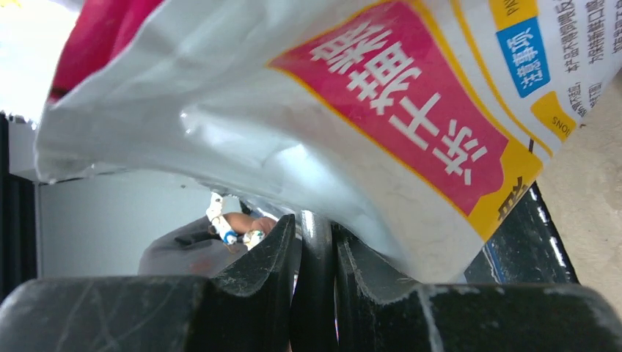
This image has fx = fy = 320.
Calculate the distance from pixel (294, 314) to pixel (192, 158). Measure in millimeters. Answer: 58 mm
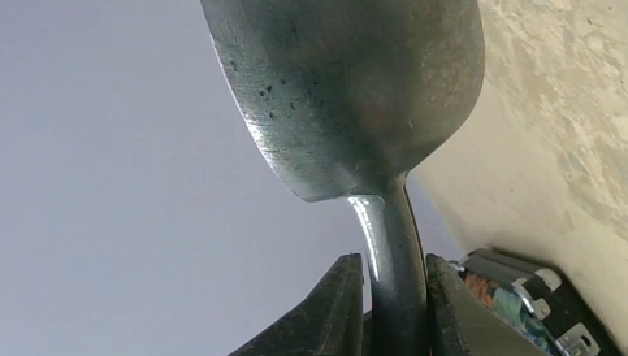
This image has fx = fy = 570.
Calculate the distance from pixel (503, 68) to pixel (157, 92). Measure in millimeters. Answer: 473 mm
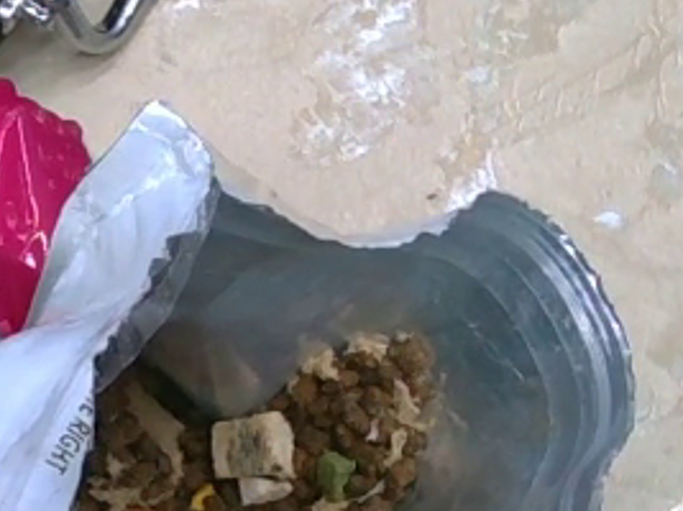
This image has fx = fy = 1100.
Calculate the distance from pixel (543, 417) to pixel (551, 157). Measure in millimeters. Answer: 171 mm
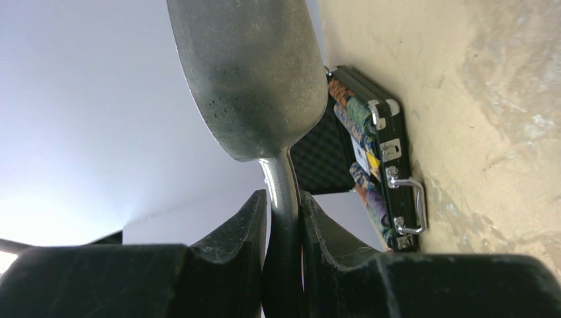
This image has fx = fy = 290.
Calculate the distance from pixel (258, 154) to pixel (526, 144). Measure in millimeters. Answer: 178 mm
